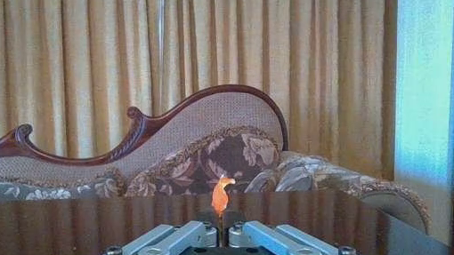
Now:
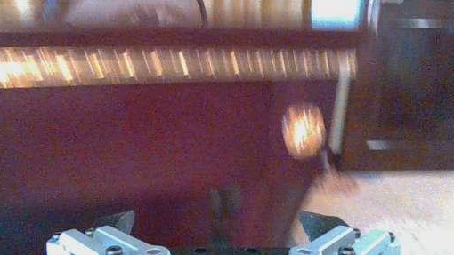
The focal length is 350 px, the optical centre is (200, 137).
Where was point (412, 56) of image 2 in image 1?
out of view
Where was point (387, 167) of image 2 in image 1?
out of view
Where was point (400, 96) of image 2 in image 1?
out of view
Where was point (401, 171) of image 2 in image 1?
out of view
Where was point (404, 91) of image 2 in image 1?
out of view
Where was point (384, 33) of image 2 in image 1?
out of view
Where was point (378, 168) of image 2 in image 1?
out of view
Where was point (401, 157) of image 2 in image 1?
out of view
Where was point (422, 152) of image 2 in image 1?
out of view
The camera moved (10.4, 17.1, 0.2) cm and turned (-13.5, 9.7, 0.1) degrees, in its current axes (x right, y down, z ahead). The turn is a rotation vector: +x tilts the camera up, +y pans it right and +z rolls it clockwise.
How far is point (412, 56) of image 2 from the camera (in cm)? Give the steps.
Same point in image 1: out of view, so can't triangulate
Depth by eye ≈ 163.8 cm
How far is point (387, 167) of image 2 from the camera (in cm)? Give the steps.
Same point in image 1: out of view, so can't triangulate
Depth by eye ≈ 183.0 cm
